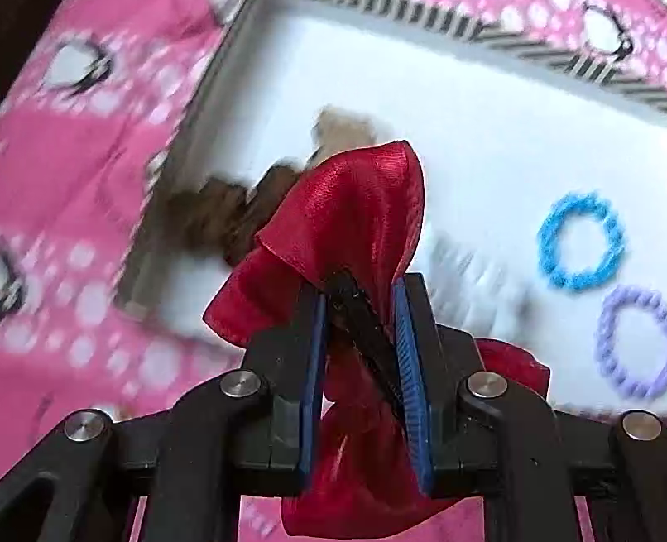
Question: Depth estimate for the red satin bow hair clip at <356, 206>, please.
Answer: 12.6 cm.

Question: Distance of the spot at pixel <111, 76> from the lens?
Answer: 26.4 cm.

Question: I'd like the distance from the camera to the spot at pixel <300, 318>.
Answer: 10.4 cm.

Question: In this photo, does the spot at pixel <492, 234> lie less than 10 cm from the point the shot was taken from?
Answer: Nope.

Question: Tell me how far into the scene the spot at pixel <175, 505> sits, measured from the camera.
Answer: 5.8 cm.

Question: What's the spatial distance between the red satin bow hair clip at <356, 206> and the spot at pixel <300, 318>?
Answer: 3.6 cm.

